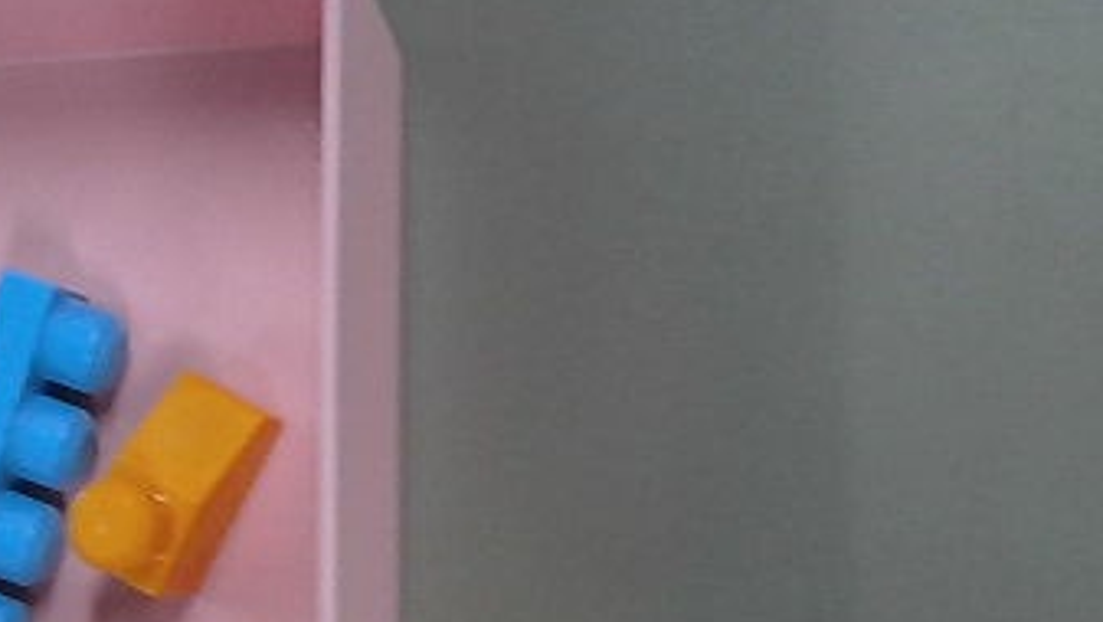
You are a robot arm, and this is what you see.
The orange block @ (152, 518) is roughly 40mm across.
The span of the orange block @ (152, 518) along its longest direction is 65mm.
